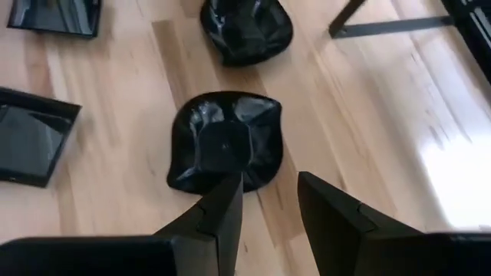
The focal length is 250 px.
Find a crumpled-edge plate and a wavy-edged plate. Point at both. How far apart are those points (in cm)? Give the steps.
Crumpled-edge plate: at (245, 31), depth ≈ 22.7 cm
Wavy-edged plate: at (222, 146), depth ≈ 19.6 cm
Difference across the image ≈ 10.6 cm
Depth difference = 22.7 - 19.6 = 3.1 cm
Total distance = sqrt(difference across the image^2 + depth difference^2) = sqrt(10.6^2 + 3.1^2) = 11.0 cm
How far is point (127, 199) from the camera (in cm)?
18.8
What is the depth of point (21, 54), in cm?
19.8
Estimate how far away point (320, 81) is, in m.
0.264
